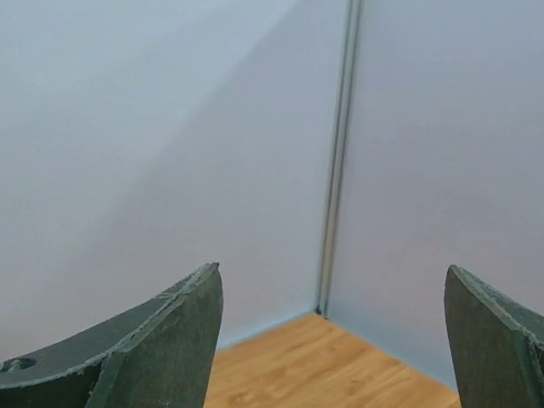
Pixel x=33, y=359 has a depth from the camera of 82 mm.
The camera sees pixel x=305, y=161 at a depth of 1143 mm.
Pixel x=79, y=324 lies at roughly 882 mm from the camera.
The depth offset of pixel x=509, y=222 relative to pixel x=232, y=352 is -198 mm.
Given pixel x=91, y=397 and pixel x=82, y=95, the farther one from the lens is pixel x=82, y=95.
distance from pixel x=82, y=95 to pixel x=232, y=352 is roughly 612 mm
